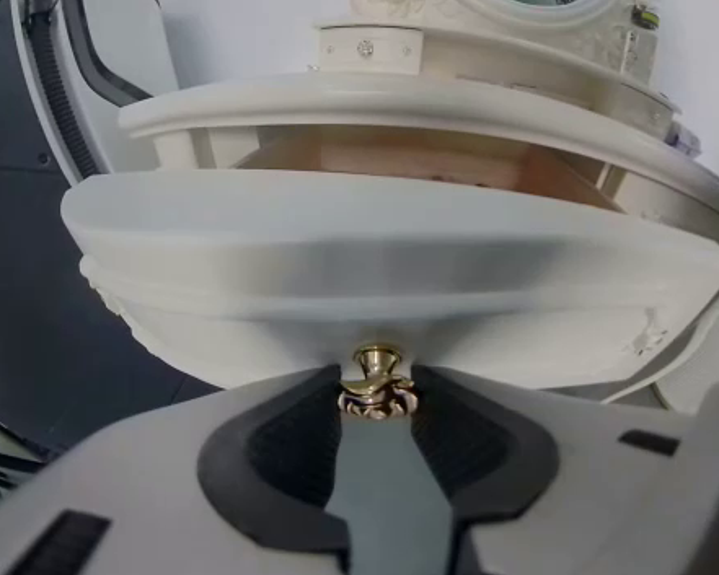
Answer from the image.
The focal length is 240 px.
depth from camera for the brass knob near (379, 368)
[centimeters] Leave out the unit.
10

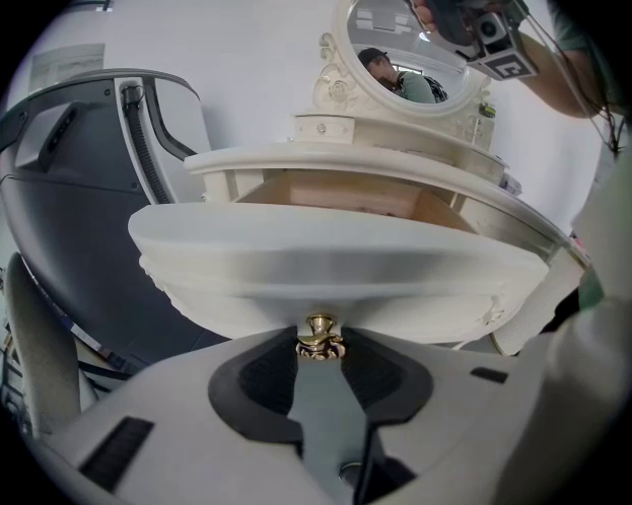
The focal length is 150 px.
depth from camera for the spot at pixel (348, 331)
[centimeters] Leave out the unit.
9

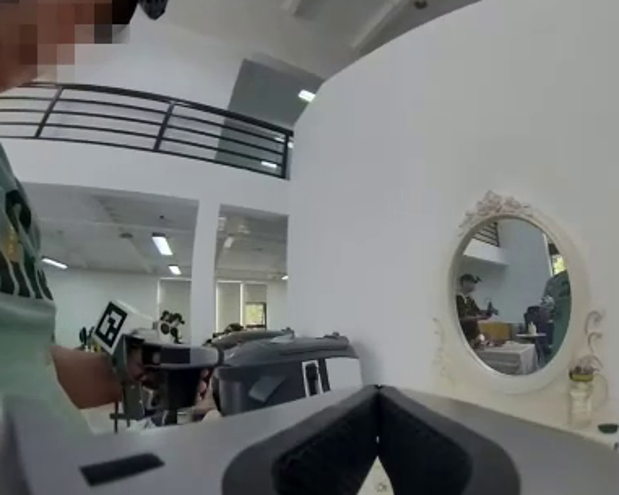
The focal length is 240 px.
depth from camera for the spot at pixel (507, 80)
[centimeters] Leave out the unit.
66

